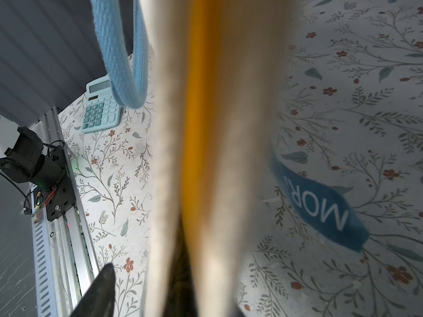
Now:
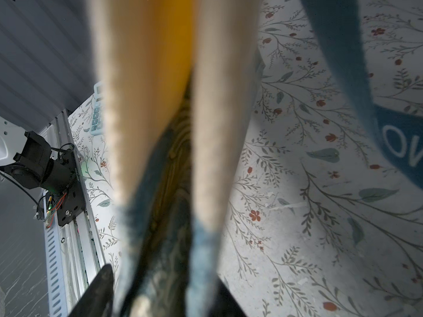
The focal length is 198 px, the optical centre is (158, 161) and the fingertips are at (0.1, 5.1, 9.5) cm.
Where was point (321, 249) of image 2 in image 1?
[290, 237]
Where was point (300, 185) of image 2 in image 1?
[275, 182]
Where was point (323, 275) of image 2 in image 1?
[291, 259]
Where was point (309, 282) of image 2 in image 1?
[280, 266]
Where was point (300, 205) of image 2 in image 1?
[274, 200]
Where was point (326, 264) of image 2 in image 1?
[294, 250]
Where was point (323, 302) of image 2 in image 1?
[290, 282]
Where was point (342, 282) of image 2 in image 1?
[307, 265]
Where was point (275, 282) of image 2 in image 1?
[251, 267]
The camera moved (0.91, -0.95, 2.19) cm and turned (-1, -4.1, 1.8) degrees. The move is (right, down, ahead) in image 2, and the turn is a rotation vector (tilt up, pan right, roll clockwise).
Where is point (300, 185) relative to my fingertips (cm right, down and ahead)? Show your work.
In image 1: (275, 182)
Lens distortion: small, but non-square pixels can throw off triangulation
Estimated depth ≈ 25.1 cm
Right of the camera ≈ 18.2 cm
Down from the camera ≈ 2.9 cm
Offset = (right, down, depth) − fingertips = (18.2, 2.9, 25.1) − (0.1, 5.1, 9.5) = (18.1, -2.2, 15.6) cm
Is that point where the fingertips would close? no
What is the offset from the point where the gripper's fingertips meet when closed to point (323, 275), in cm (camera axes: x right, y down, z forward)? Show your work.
In image 1: (291, 259)
Lens distortion: small
Without the rotation = (291, 259) rotated by (1, 4.1, -1.8) degrees = (315, 255)
Shift in y = 255 − 275 = -20 px
Pixels from centre = 255 − 161 = 94 px
Depth = (focal length × move down − pixels from centre × move ahead) / shift = (198 × (-0.95) − 94 × 2.19) / (-20) = (-188.1 − 205.86) / (-20) = -393.96 / (-20) = 19.7 cm
Right of the camera ≈ 16.5 cm
Down from the camera ≈ 10.6 cm
Offset = (right, down, depth) − fingertips = (16.5, 10.6, 19.7) − (0.1, 5.1, 9.5) = (16.4, 5.5, 10.2) cm
Is that point where the fingertips would close? no
